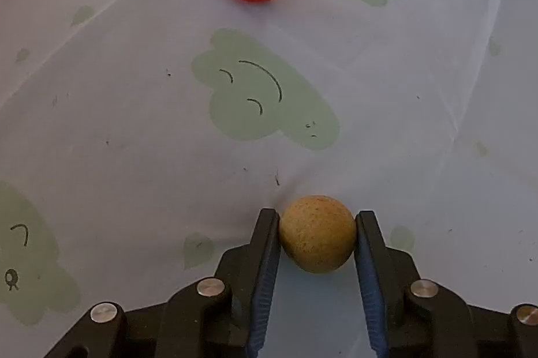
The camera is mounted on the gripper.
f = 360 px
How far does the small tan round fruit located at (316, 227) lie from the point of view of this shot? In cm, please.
About 10.3 cm.
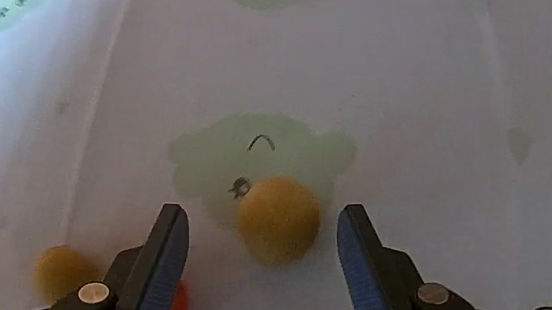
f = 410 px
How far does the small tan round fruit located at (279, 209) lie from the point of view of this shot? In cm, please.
About 11.9 cm.
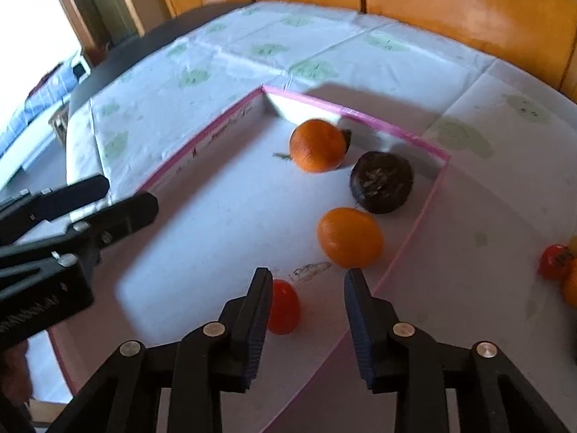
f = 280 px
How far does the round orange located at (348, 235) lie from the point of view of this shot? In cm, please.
About 15.3 cm.
